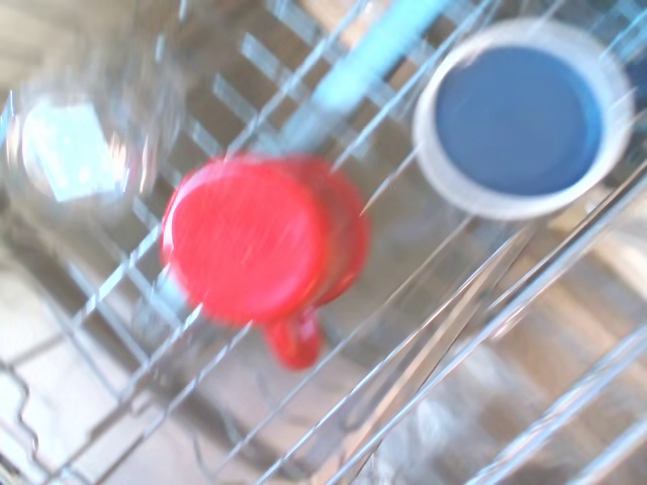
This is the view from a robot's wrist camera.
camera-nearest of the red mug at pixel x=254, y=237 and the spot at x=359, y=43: red mug at pixel x=254, y=237
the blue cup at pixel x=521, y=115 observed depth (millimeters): 265
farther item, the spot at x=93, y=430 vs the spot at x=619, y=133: spot at x=93, y=430
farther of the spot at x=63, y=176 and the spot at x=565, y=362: spot at x=565, y=362
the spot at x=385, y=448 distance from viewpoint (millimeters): 390
